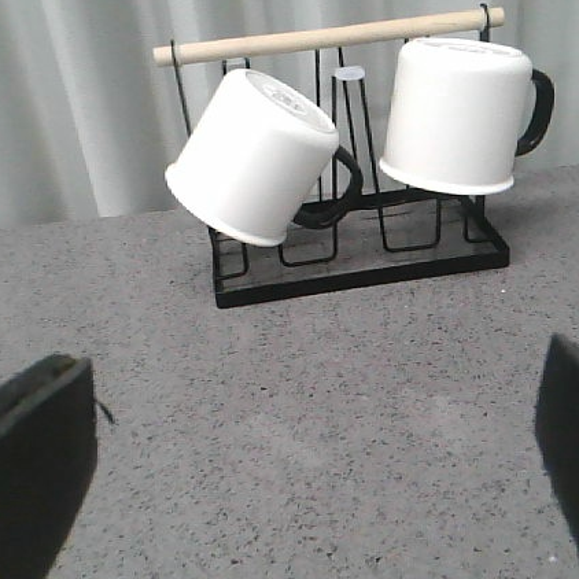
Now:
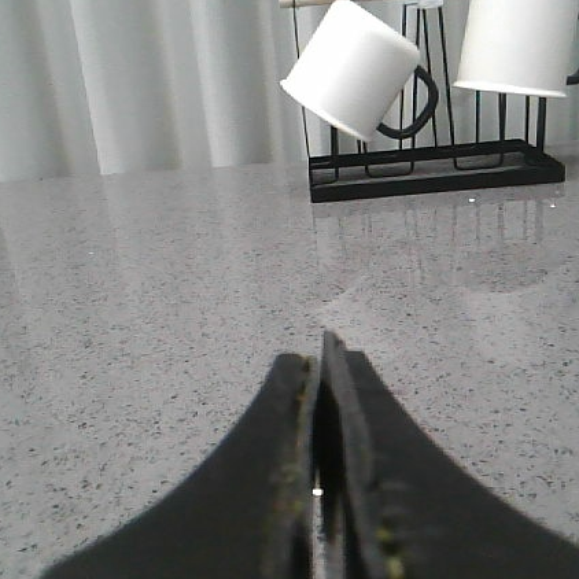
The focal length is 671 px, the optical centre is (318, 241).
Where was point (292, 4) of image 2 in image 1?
[173, 63]
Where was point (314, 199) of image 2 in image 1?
[220, 303]
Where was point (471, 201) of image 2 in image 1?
[405, 301]
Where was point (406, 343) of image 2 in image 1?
out of view
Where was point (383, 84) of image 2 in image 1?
[294, 186]
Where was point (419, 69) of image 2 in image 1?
[338, 152]
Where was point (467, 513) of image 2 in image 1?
on the gripper
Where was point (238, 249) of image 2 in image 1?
[120, 420]
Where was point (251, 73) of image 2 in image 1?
[137, 104]
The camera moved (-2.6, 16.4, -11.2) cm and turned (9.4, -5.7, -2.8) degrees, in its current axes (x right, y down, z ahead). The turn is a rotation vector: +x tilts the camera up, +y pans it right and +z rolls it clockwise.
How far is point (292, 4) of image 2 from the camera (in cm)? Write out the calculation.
Same point in image 1: (173, 63)
Lens distortion: small
Corrected for the turn = (173, 63) rotated by (-9.4, 5.7, 2.8) degrees = (251, 174)
Disparity in y = 174 - 4 = 170 px
Pixels from centre = 174 - 241 = -67 px
Depth = (focal length * move down - pixels from centre * move ahead) / disparity = (671 * 16.4 - (-67) * (-11.2)) / 170 = (11004.4 - 750.4) / 170 = 10254 / 170 = 60.3 cm
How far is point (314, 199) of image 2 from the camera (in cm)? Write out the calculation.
Same point in image 1: (220, 303)
Lens distortion: small
Corrected for the turn = (220, 303) rotated by (-9.4, 5.7, 2.8) degrees = (280, 412)
Disparity in y = 412 - 199 = 213 px
Pixels from centre = 412 - 241 = 171 px
Depth = (focal length * move down - pixels from centre * move ahead) / disparity = (671 * 16.4 - 171 * (-11.2)) / 213 = (11004.4 - (-1915.2)) / 213 = 12919.6 / 213 = 60.7 cm
